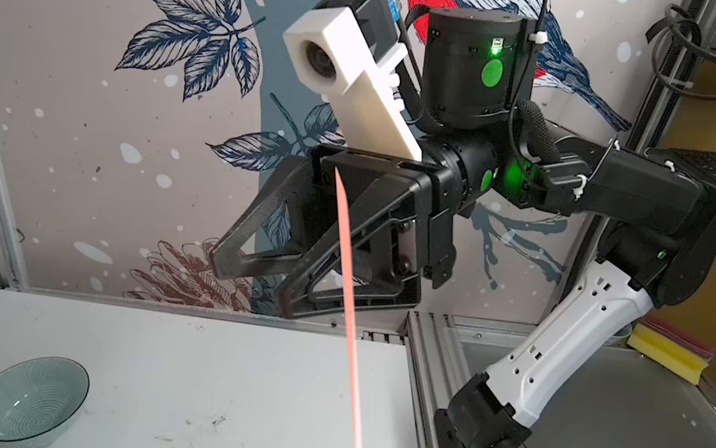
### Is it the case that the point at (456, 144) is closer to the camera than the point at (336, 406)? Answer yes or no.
Yes.

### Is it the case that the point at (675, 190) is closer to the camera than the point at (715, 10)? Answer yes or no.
Yes.

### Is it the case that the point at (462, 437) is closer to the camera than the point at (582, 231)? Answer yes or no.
Yes.

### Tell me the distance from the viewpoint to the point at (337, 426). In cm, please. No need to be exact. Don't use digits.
Sixty-two centimetres.

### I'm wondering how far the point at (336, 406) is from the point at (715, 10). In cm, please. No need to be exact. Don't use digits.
Seventy-four centimetres.

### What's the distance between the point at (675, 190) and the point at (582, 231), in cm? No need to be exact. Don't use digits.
Forty-three centimetres.

